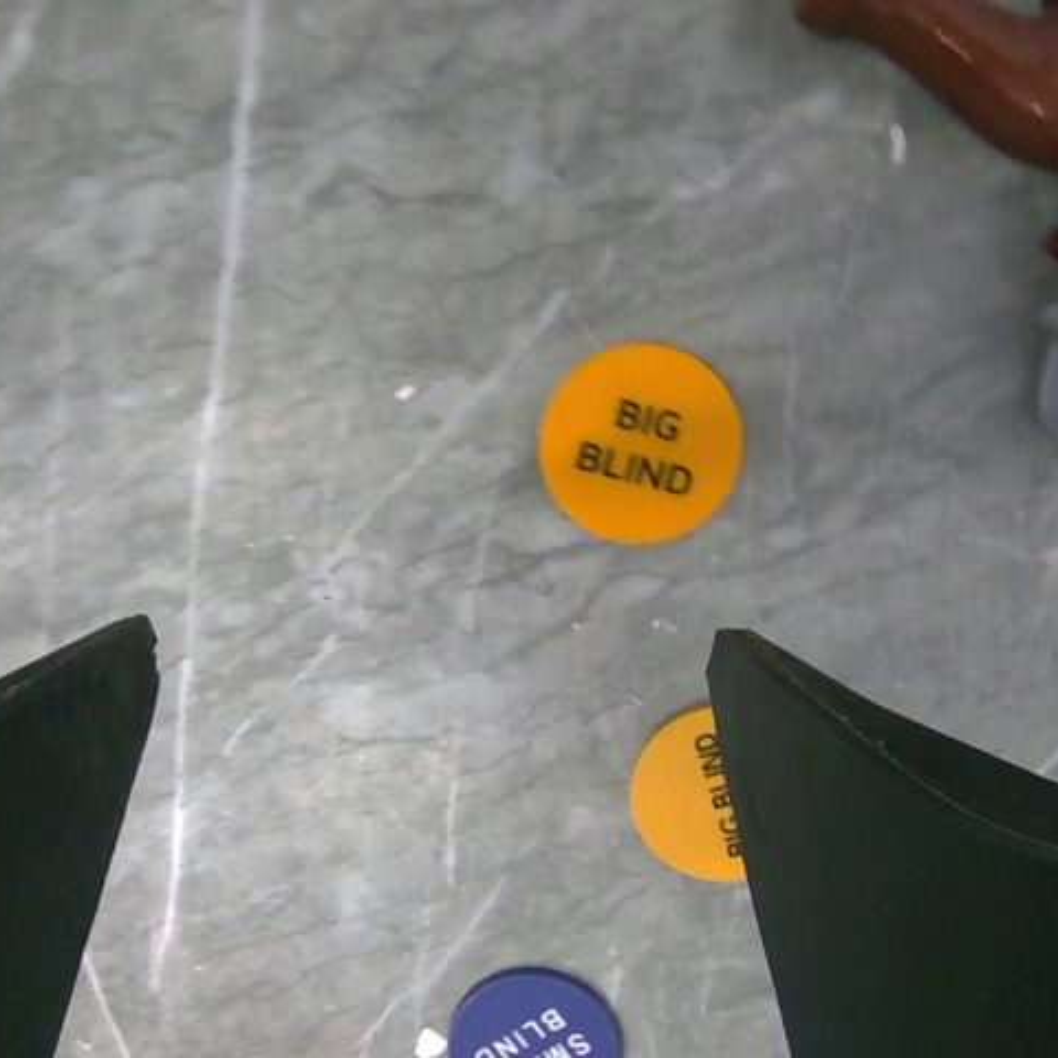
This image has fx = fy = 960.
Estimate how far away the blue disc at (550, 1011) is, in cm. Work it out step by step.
True size ≈ 4.3 cm
Endpoints: (457, 1011), (613, 1011)
Apparent size = 613 − 457 = 156 px
Depth = focal length × true size / apparent size = 960 × 4.3 / 156 = 26.5 cm
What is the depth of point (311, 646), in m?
0.253
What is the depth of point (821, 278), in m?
0.227
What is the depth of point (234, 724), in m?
0.259
